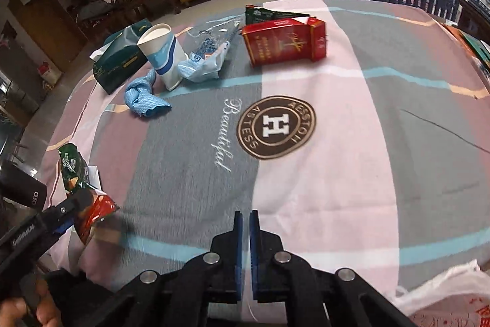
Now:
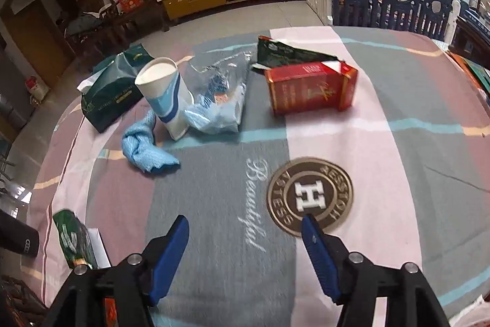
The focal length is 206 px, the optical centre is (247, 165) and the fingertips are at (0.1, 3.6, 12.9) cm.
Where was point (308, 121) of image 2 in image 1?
[283, 68]
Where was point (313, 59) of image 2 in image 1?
[289, 18]
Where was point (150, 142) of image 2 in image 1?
[148, 92]
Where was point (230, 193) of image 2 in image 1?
[207, 125]
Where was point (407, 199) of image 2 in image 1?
[377, 134]
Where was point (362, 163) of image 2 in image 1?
[330, 101]
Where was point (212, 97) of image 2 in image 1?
[203, 55]
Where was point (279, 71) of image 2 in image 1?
[253, 27]
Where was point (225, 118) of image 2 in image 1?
[208, 67]
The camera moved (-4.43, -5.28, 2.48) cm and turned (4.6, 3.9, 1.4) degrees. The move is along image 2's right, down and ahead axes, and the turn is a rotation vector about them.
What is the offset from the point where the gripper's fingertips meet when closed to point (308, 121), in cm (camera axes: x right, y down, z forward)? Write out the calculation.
Match in image 1: (283, 68)
Lens distortion: small
Without the rotation = (283, 68) rotated by (-4.6, -3.9, -1.4) degrees = (266, 88)
Shift in x = 266 - 308 = -42 px
Pixels from centre = 266 - 247 = 19 px
Depth = (focal length * move right - pixels from centre * move ahead) / shift = (206 * (-4.43) - 19 * 2.48) / (-42) = (-912.58 - 47.12) / (-42) = -959.7 / (-42) = 22.9 cm
Right of the camera ≈ 7.2 cm
Down from the camera ≈ -5.1 cm
From the fingertips = (right, down, depth) - fingertips = (7.2, -5.1, 22.9) - (0.1, 3.6, 12.9) = (7.1, -8.7, 10.0) cm
Between the fingers? no
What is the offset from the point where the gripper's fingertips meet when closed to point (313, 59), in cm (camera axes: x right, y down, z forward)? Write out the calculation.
Match in image 1: (289, 18)
Lens distortion: large, but it mostly cancels out here
Without the rotation = (289, 18) rotated by (-4.6, -3.9, -1.4) degrees = (270, 42)
Shift in x = 270 - 313 = -43 px
Pixels from centre = 270 - 247 = 23 px
Depth = (focal length * move right - pixels from centre * move ahead) / shift = (206 * (-4.43) - 23 * 2.48) / (-43) = (-912.58 - 57.04) / (-43) = -969.62 / (-43) = 22.5 cm
Right of the camera ≈ 8.4 cm
Down from the camera ≈ -13.3 cm
From the fingertips = (right, down, depth) - fingertips = (8.4, -13.3, 22.5) - (0.1, 3.6, 12.9) = (8.3, -16.9, 9.6) cm
Between the fingers? no
